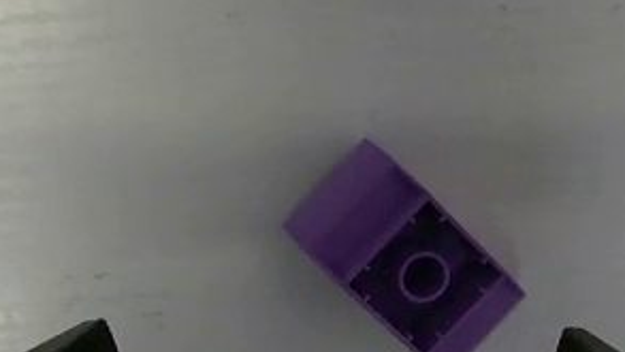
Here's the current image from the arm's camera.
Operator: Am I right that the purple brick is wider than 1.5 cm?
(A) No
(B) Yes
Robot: (B) Yes
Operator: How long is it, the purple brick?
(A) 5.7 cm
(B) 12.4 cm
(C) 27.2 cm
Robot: (A) 5.7 cm
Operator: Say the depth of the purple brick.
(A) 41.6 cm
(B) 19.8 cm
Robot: (B) 19.8 cm
